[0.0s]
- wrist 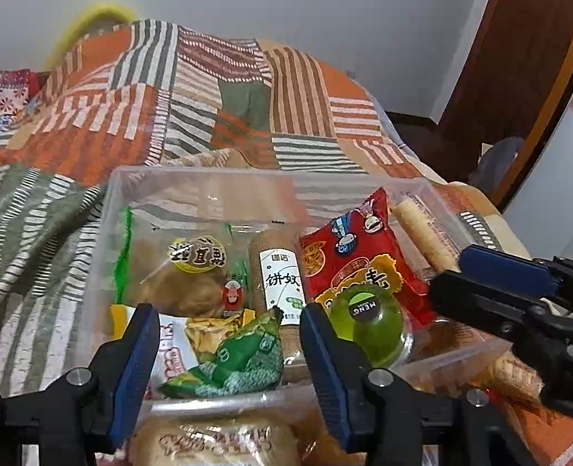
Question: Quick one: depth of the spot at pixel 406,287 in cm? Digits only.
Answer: 19.7

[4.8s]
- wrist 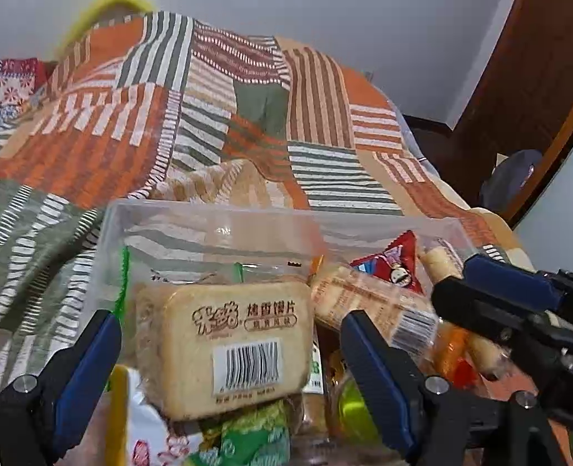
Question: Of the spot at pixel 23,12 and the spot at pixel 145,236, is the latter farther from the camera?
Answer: No

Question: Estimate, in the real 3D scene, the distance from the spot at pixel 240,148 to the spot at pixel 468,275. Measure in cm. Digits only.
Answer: 37.3

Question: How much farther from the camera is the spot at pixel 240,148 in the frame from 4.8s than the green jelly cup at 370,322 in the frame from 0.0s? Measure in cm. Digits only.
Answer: 30.3

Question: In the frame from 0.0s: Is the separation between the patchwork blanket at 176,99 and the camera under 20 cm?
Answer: No

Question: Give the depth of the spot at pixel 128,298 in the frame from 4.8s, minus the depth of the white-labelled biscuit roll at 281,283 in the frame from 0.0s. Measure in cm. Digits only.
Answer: -4.9

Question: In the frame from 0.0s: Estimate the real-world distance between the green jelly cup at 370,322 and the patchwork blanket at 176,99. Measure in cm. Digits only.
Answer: 42.2

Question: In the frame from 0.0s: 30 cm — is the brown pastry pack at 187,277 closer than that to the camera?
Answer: Yes

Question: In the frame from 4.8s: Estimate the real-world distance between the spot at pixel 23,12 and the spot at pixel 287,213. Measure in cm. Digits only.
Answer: 144.0

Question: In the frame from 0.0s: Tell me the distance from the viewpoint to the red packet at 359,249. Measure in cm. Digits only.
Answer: 23.0

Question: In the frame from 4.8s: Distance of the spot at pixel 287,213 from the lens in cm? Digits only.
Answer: 20.5

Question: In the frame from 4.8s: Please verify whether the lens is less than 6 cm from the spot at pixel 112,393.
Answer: No

